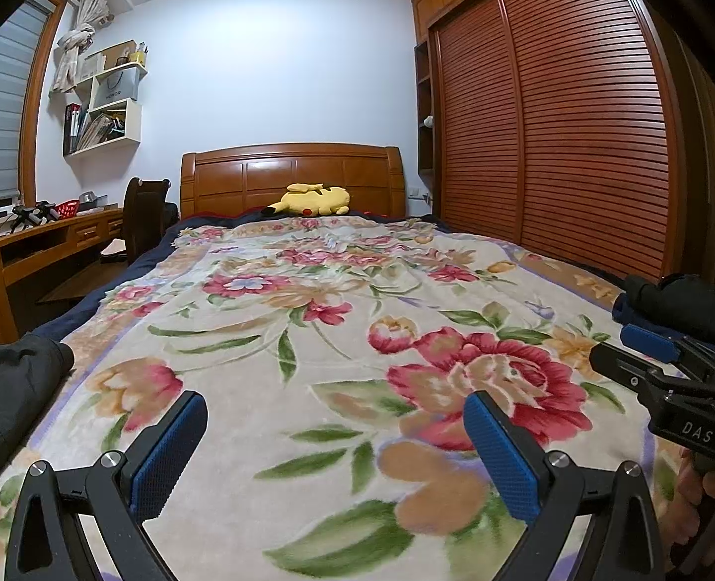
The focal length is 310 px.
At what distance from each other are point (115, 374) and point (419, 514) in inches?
15.38

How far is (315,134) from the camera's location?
1770mm

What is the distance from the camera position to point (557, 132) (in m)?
0.811

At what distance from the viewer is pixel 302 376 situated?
345mm

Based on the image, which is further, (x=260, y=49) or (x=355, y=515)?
(x=260, y=49)

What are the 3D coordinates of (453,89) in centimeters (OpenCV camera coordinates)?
(55.0, -111.9, 138.3)

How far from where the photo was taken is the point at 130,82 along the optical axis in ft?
3.851

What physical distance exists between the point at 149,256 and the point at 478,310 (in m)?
1.129

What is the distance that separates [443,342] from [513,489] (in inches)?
14.92

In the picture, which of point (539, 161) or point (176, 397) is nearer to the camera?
point (176, 397)

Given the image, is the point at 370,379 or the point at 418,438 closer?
the point at 418,438

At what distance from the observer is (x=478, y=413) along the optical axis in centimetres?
9.9

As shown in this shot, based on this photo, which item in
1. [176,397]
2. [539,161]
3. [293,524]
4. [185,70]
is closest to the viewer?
[293,524]

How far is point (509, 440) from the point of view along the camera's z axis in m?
0.078

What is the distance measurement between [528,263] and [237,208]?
1.528m

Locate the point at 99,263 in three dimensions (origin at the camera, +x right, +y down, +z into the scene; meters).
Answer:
(-1.304, -0.165, 1.156)

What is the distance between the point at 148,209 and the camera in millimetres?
1112

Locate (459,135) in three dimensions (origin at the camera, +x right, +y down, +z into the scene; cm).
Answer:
(55.2, -82.2, 142.5)

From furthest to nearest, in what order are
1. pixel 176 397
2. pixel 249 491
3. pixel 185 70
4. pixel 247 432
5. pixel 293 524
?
pixel 185 70
pixel 176 397
pixel 247 432
pixel 249 491
pixel 293 524

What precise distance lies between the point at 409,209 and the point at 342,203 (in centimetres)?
61.7

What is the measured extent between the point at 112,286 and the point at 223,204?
1.094 m

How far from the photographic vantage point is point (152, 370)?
0.322 meters

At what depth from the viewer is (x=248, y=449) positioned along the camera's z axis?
22.7 centimetres
